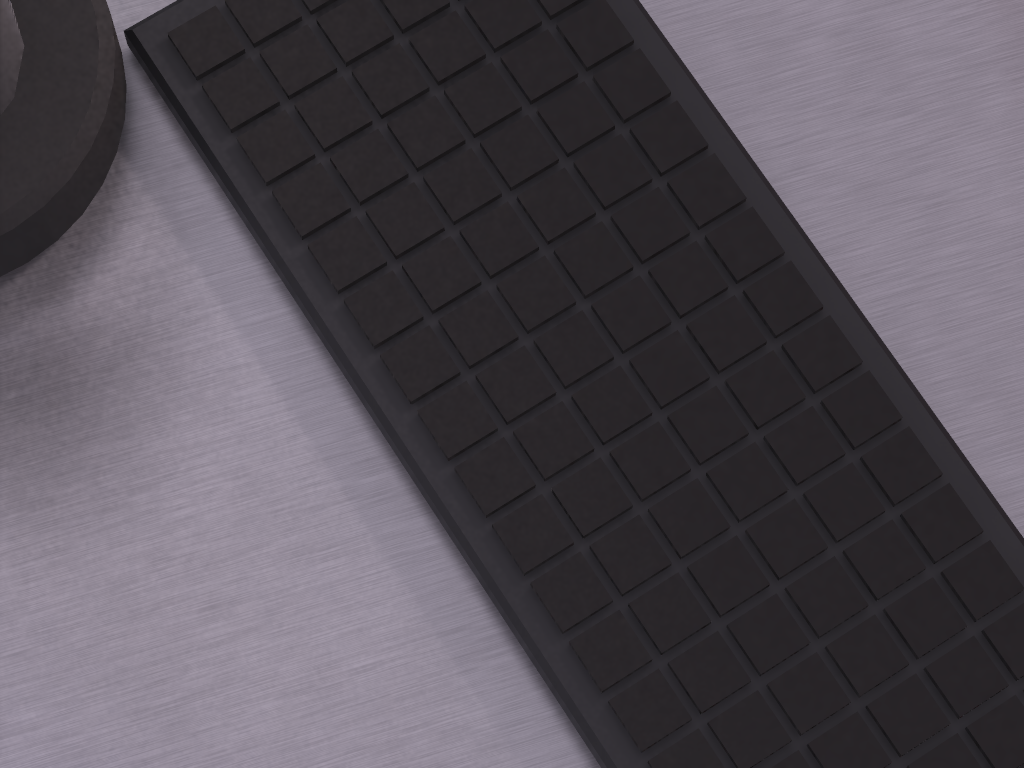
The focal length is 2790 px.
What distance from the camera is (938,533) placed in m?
0.754

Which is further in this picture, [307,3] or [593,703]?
[307,3]

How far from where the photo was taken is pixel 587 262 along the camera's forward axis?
2.543 feet

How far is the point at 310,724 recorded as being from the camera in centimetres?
75.3

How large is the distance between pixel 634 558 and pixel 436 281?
95 mm

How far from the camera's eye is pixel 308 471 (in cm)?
77.4

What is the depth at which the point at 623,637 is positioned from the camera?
2.440 ft

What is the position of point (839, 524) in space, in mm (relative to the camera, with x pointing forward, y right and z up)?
(754, 88, -38)

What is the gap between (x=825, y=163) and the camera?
0.803 meters

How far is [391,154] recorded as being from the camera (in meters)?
0.784

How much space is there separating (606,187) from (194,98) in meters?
0.120

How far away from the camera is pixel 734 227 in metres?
0.779

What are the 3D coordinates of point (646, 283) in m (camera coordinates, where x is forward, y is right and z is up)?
(0.777, 0.037, 0.028)

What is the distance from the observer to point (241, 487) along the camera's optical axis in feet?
2.533

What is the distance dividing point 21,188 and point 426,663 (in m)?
0.170

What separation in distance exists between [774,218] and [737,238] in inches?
0.52

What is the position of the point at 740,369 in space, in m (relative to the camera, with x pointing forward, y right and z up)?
(0.770, 0.063, 0.004)

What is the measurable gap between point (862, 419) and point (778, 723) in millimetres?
88

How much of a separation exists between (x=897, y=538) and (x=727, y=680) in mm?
61
